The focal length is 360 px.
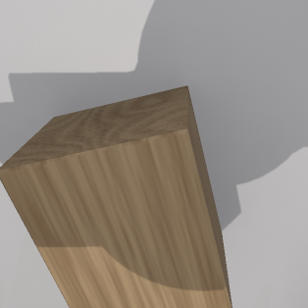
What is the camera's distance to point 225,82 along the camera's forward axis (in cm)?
11.4

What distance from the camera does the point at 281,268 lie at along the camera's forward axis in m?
0.143

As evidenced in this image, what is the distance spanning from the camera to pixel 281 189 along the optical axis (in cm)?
12.8

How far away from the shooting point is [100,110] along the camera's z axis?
0.115m

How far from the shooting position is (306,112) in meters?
0.116
